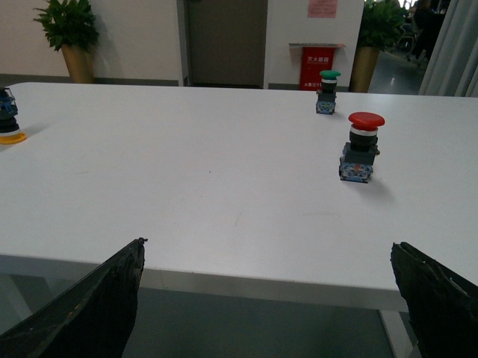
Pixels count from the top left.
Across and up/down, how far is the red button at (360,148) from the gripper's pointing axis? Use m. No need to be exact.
Go 0.12 metres right and 0.06 metres down.
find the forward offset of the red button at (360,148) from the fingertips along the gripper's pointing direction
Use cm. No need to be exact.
23 centimetres ahead.
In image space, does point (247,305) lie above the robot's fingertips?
No.
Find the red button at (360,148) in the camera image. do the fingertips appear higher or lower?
The fingertips are lower in the camera image.
